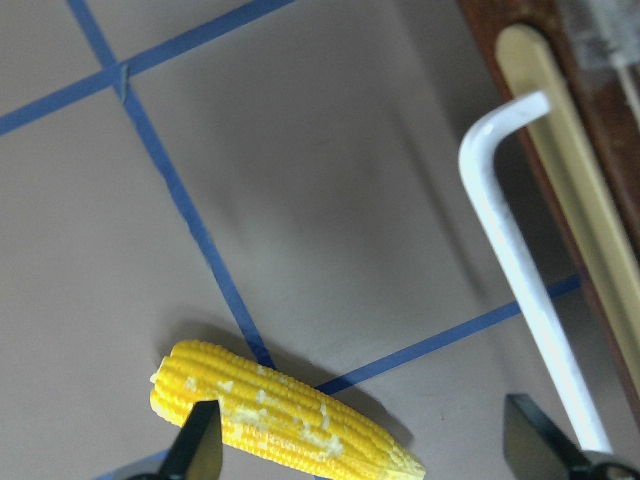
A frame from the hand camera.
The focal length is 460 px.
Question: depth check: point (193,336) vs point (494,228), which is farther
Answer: point (193,336)

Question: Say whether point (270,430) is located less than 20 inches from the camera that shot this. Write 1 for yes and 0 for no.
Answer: 1

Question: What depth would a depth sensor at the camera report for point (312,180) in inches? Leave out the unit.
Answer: 11.5

